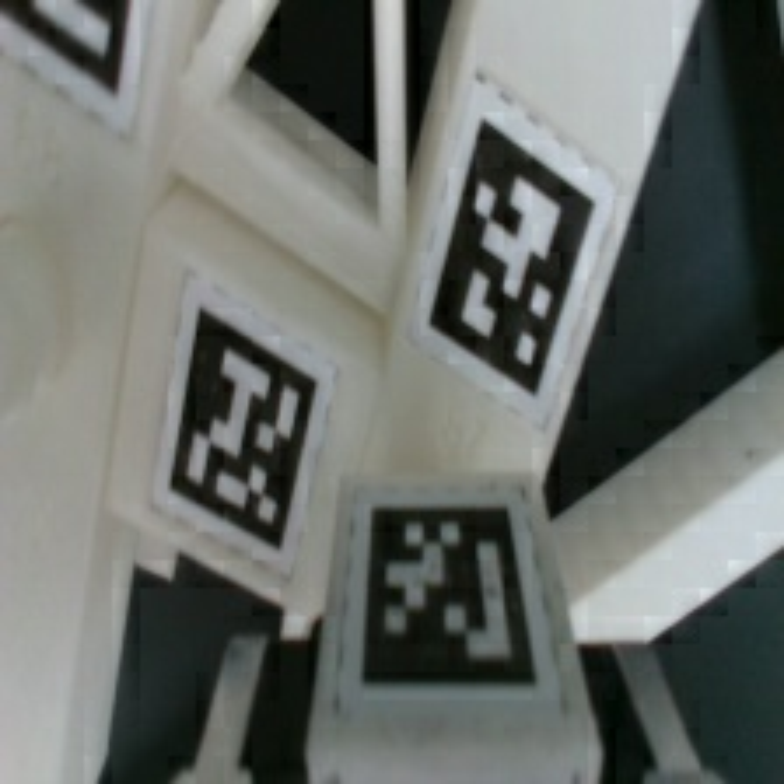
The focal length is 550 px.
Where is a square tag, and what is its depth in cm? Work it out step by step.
Location: (250, 404)
Edges: (169, 413), (320, 441)
Span in pixels = sqrt((320 - 169)^2 + (441 - 413)^2) = 154 px
Physical span ≈ 2.6 cm
Depth = focal length * physical span / span in pixels = 550 * 2.6 / 154 = 9.3 cm
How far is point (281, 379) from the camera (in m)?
0.10
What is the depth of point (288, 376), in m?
0.10
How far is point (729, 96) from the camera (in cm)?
17.9
